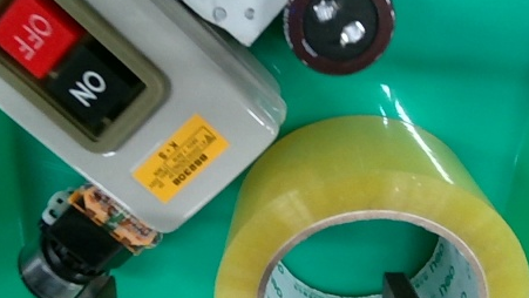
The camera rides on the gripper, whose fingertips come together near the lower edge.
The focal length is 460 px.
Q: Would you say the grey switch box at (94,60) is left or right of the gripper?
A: left
